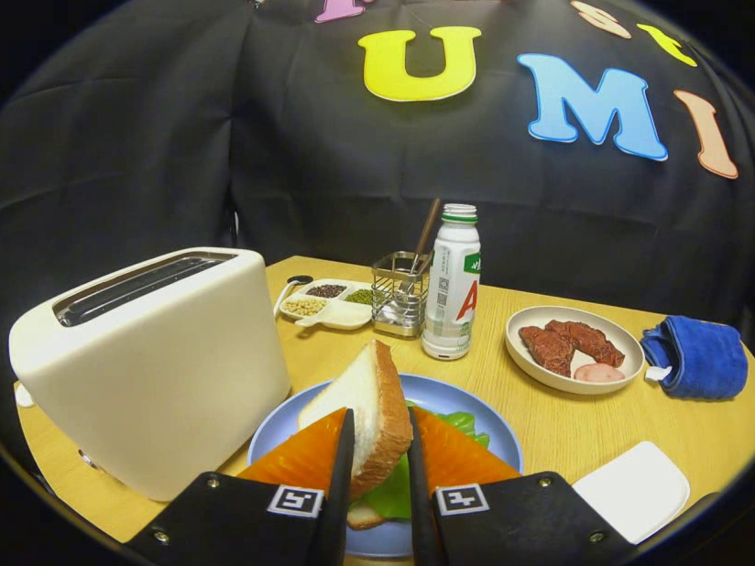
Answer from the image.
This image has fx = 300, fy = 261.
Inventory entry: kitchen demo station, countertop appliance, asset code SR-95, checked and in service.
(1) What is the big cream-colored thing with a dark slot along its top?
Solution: It is a toaster.
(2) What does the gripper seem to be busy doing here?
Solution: Making a sandwich.
(3) Distance from camera: which is greater, the white bottle seen at (452, 283) or the blue plate seen at (462, 396)?
Solution: the white bottle
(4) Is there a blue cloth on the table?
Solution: Yes, on the right side.
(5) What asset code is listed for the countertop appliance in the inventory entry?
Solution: The listed asset code is SR-95.
(6) Find the true width of the white bottle seen at (452, 283). (Unit: cm)
Solution: 5 centimeters
